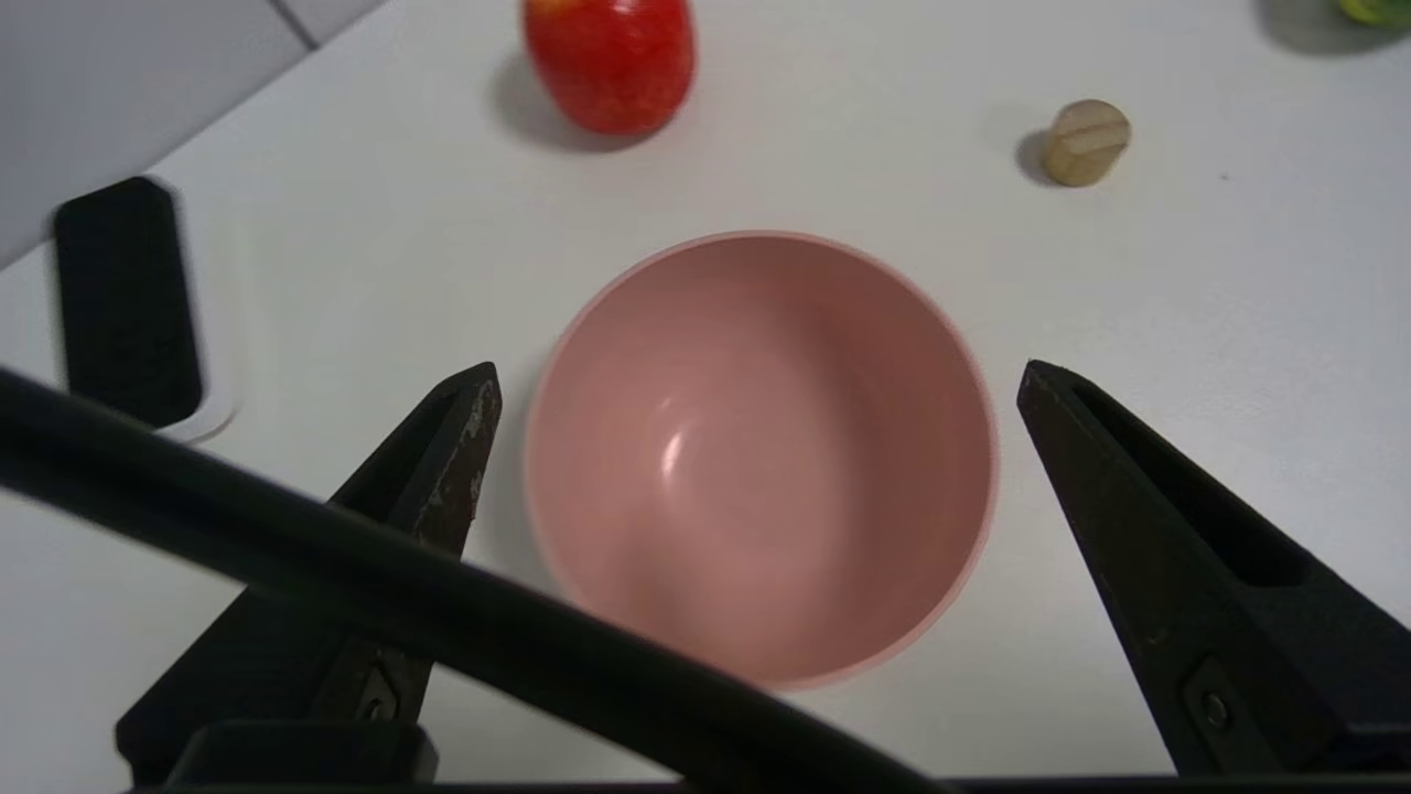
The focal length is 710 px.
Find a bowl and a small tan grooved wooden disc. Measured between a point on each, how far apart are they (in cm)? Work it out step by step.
Bowl: at (762, 428), depth ~ 28.9 cm
Small tan grooved wooden disc: at (1089, 133), depth ~ 30.2 cm
Difference in the image plane ~ 18.9 cm
Depth difference = 30.2 - 28.9 = 1.3 cm
Straight-line distance = sqrt(difference in the image plane**2 + depth difference**2) = sqrt(18.9**2 + 1.3**2) = 18.9 cm
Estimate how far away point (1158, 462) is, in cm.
9.2
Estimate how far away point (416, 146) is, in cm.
36.5
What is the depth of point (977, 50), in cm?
34.9
